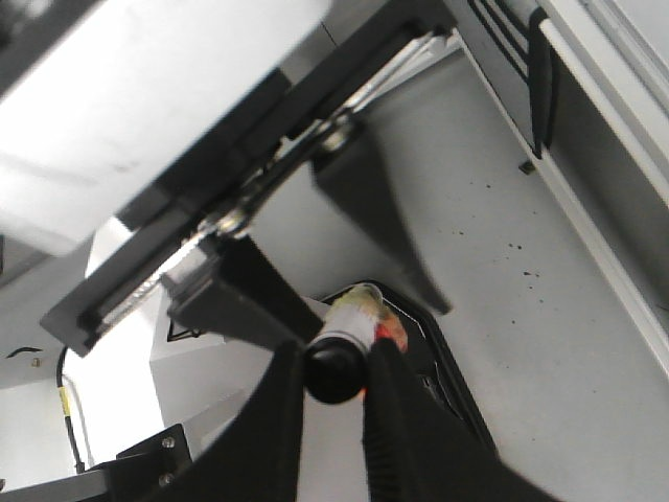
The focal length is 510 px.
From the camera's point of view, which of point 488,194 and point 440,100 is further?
point 440,100

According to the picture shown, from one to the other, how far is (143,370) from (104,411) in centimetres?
6.5

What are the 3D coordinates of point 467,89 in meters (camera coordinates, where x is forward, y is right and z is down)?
(1.193, 0.299, -0.349)

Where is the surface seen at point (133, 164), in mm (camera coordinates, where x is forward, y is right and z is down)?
(80, -32, -12)

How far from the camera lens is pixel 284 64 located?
0.295ft

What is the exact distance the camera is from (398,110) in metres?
1.247

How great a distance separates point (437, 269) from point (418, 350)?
0.625 ft

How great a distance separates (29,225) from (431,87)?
1.235 m

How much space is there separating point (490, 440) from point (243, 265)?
975 mm

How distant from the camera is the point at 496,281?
107.1 cm

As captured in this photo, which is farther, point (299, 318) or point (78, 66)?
point (299, 318)

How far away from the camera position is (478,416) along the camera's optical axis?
1010 mm

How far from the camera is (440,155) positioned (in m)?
1.184

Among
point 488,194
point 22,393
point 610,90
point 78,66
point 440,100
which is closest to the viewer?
point 78,66

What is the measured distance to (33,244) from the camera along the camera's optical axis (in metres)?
0.083

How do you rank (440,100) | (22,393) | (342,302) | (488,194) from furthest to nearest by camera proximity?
(440,100) > (488,194) > (22,393) > (342,302)

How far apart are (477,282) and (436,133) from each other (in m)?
0.365

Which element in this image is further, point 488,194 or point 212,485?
point 488,194

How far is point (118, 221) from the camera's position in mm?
143

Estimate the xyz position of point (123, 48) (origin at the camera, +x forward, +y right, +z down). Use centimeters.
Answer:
(6.4, -2.7, -2.4)

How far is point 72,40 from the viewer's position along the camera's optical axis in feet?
0.205

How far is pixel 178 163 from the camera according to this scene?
0.128 meters

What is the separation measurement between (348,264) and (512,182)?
40.6 cm
